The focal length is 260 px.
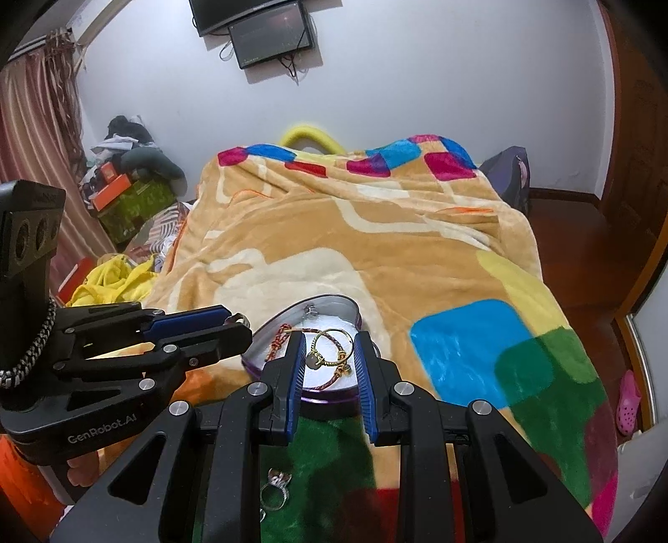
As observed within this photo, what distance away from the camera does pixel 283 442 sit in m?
0.07

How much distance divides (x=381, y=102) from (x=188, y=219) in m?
1.08

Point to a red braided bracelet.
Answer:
(280, 343)

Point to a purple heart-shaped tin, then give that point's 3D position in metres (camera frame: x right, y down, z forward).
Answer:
(334, 302), at (0.008, 0.022, 0.222)

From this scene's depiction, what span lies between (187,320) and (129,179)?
1.62m

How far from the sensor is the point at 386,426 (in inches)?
2.62

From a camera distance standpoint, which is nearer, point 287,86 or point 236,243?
point 236,243

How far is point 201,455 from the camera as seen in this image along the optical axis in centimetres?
5.9

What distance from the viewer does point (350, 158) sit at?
27.82 inches

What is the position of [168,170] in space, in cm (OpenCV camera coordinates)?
(-105.2, -70.9, 139.5)

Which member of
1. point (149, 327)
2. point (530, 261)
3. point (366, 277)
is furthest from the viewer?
point (530, 261)

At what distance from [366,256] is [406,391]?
0.721 ft

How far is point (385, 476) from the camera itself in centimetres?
11.9

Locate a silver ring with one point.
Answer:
(276,493)

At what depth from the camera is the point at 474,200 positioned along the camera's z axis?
0.44m

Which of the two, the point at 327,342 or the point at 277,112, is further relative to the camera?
the point at 277,112

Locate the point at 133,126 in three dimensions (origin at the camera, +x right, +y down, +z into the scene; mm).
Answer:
(-1310, -1023, 1166)

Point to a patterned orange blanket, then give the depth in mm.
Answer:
(397, 234), 301 mm

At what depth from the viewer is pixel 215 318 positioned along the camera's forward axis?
152 mm

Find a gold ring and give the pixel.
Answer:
(332,348)

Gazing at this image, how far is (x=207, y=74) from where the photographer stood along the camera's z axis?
1.01 meters

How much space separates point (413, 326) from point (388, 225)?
0.15 meters
